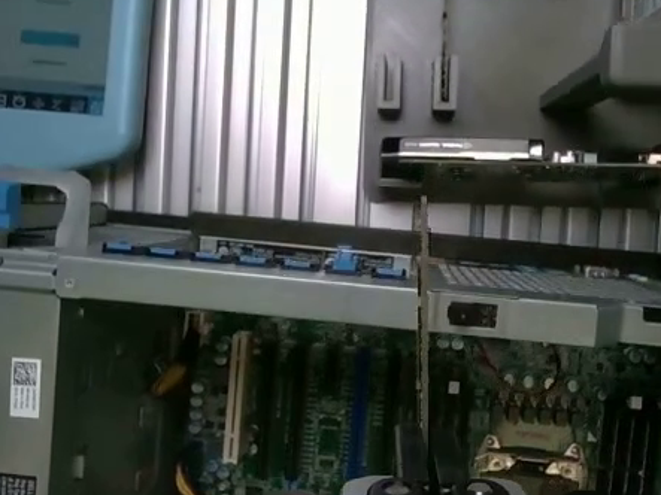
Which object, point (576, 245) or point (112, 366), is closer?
point (112, 366)

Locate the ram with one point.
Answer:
(423, 307)

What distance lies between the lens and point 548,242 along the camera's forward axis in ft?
1.28

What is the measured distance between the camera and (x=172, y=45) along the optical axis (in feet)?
1.35

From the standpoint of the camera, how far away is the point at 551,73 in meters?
0.38

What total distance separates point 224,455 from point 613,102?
348 mm

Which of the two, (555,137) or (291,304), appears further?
(555,137)

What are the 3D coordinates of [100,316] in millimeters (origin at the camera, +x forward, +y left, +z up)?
(293, 110, -33)

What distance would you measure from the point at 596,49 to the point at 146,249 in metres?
0.31

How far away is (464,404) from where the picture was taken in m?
0.39

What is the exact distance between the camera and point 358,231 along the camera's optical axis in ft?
1.30

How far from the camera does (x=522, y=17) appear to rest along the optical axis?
0.38 metres

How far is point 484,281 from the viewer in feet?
0.93

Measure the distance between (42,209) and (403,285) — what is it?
0.20 metres

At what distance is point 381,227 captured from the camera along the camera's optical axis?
1.329 feet

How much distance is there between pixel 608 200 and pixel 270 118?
238 mm

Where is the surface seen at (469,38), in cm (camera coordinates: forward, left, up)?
(38.1, -9.3, 14.1)

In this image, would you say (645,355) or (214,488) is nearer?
(645,355)
